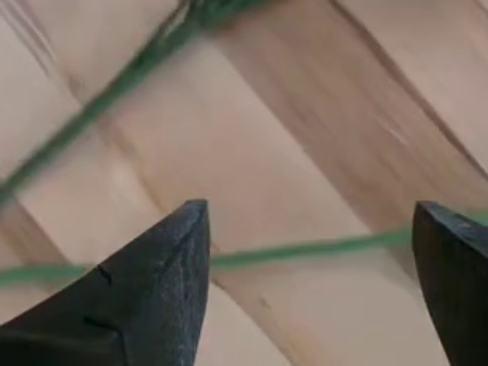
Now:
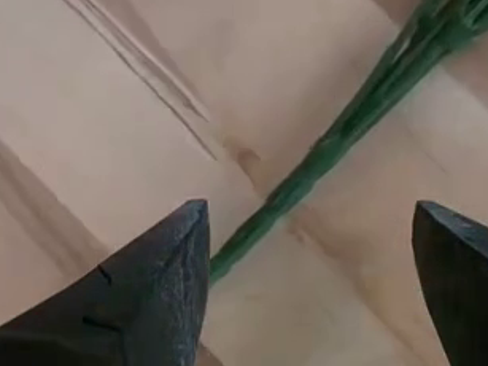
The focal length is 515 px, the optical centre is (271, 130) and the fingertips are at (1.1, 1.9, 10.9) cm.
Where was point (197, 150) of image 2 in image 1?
[41, 73]
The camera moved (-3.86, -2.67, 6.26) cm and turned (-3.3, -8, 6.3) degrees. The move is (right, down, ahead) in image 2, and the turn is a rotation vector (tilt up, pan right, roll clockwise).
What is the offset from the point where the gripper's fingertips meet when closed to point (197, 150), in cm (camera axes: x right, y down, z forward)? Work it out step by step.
In image 1: (41, 73)
Lens distortion: small
With the camera's turn undone = (41, 73) rotated by (3.3, 8, -6.3) degrees = (115, 67)
Shift in y = 67 - 150 = -83 px
Pixels from centre = 67 - 130 = -63 px
Depth = (focal length * move down - pixels from centre * move ahead) / shift = (515 * (-2.67) - (-63) * 6.26) / (-83) = (-1375.05 - (-394.38)) / (-83) = -980.67 / (-83) = 11.8 cm
Right of the camera = (x - centre x) * depth / focal length = (197 - 271) * 11.8 / 515 = -1.7 cm
Down from the camera = (y - centre y) * depth / focal length = (150 - 130) * 11.8 / 515 = 0.5 cm
Offset = (right, down, depth) - fingertips = (-1.7, 0.5, 11.8) - (1.1, 1.9, 10.9) = (-2.8, -1.4, 0.9) cm
Between the fingers? maybe
